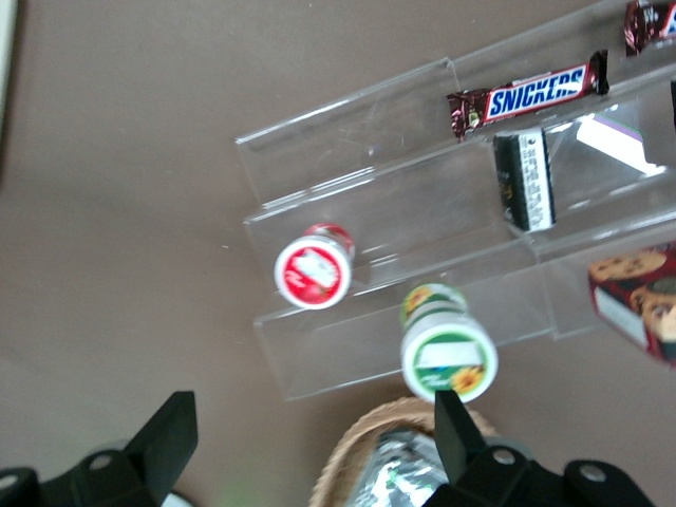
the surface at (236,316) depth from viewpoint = 50.4cm
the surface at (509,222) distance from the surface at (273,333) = 29.8cm
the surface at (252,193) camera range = 46.5cm
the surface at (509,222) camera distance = 34.1cm
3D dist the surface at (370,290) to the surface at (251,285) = 14.6cm
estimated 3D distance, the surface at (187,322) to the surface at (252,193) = 18.8cm
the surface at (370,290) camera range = 45.2cm
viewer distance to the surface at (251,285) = 49.3cm
